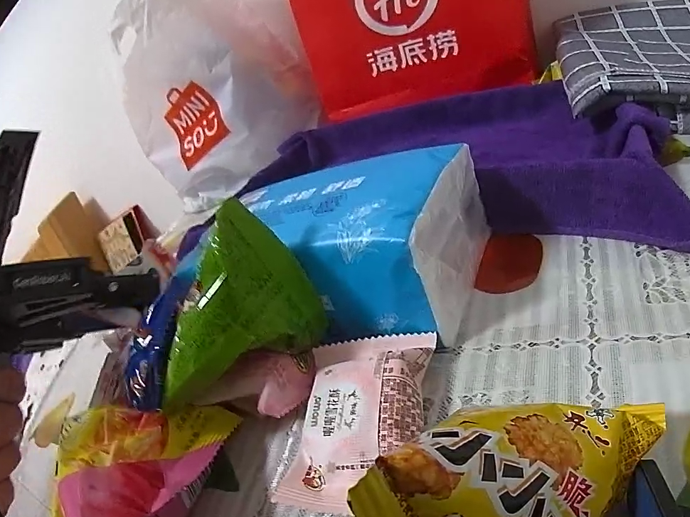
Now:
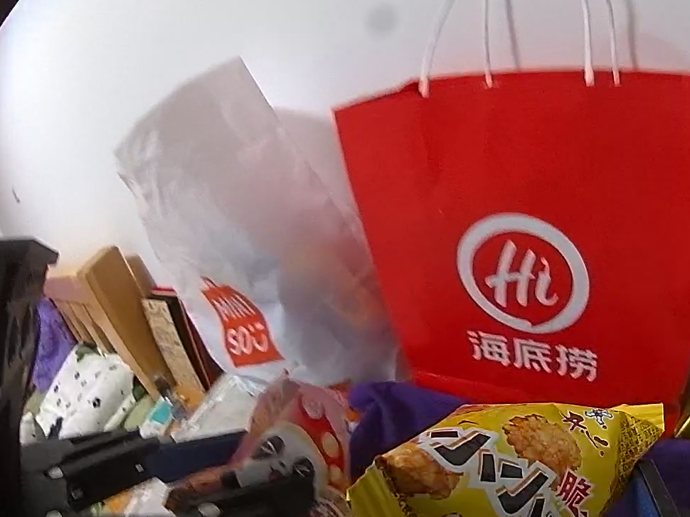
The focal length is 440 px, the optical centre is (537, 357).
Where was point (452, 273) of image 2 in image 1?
[352, 12]
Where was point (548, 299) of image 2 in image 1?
[414, 2]
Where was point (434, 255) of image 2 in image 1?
[339, 4]
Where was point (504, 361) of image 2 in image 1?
[394, 67]
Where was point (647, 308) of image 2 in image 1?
out of view
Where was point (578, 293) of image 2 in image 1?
out of view
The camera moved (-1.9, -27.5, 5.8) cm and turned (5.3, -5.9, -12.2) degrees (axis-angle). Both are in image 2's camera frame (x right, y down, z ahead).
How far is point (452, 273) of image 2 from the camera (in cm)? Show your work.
In image 1: (352, 12)
Lens distortion: too large to triangulate
Estimated depth ≈ 28.0 cm
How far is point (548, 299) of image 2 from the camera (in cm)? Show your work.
In image 1: (414, 2)
Lens distortion: too large to triangulate
Estimated depth ≈ 27.2 cm
